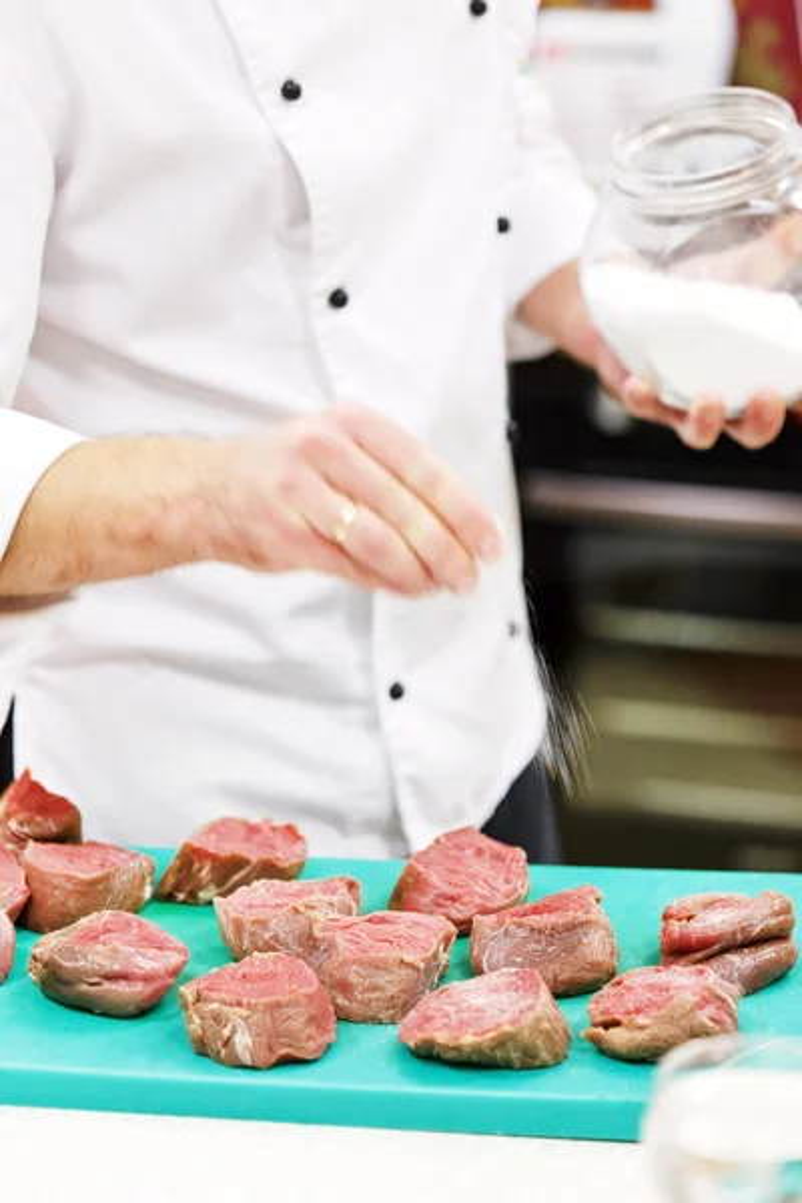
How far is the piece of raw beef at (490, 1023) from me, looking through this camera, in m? around 1.4 m
